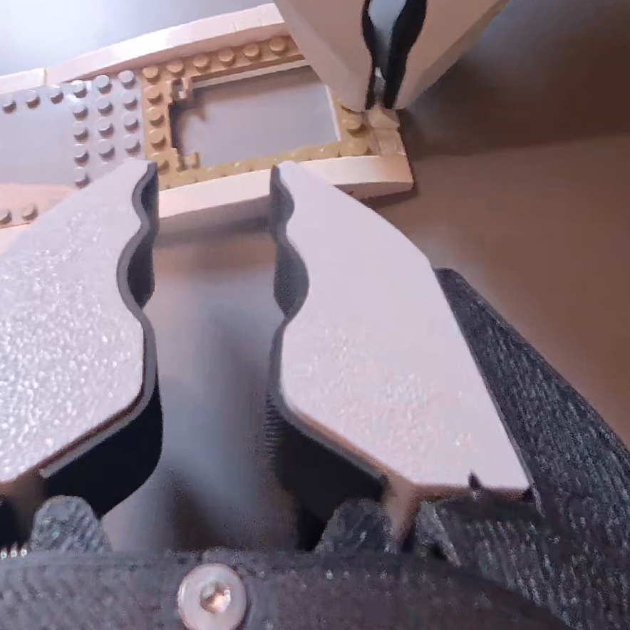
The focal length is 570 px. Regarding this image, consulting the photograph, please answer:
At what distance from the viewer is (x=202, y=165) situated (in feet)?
0.536

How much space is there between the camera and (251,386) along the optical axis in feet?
0.490

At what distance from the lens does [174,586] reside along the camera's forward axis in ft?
0.180

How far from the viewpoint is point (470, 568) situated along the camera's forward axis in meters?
0.065

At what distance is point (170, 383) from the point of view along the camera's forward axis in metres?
0.149

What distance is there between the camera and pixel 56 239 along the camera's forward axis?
0.305ft

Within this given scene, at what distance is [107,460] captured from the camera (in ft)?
0.232

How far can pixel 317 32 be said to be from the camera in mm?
126
